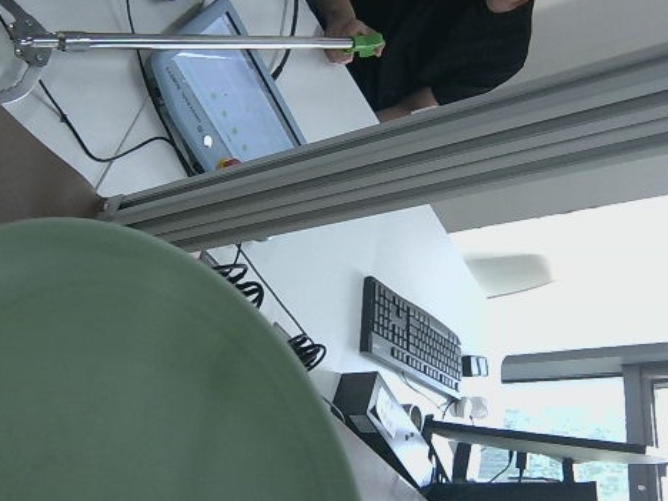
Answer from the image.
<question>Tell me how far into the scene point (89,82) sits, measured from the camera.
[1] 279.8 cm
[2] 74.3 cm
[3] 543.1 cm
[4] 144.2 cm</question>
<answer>[2]</answer>
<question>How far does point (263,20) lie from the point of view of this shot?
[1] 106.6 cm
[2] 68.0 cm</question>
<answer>[1]</answer>
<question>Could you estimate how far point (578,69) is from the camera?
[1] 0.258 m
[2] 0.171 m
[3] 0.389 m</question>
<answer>[3]</answer>
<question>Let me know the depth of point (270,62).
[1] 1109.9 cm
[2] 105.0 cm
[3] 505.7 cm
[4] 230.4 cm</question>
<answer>[2]</answer>
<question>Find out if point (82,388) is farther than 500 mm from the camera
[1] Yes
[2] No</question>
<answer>[2]</answer>
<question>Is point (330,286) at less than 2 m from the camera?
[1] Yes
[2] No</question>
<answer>[1]</answer>
